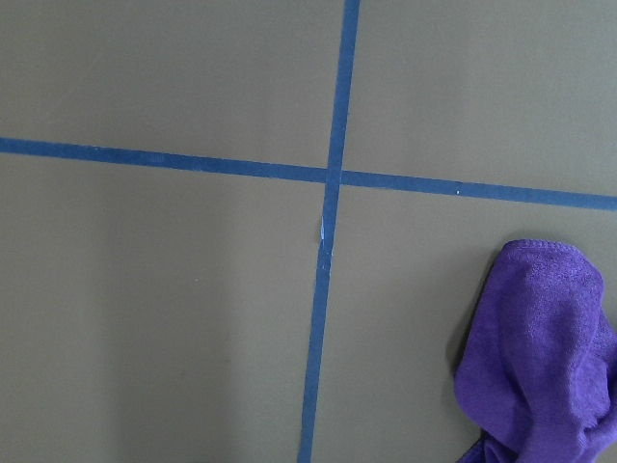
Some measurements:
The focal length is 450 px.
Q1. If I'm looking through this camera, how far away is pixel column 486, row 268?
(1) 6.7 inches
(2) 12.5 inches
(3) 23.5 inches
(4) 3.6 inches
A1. (2)

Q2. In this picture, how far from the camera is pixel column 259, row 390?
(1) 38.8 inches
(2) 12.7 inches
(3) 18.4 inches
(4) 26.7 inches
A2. (2)

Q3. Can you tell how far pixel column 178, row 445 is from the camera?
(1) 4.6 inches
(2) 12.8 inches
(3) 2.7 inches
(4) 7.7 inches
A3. (2)

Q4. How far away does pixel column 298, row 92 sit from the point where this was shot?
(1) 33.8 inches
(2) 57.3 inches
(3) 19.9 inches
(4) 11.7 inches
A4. (4)

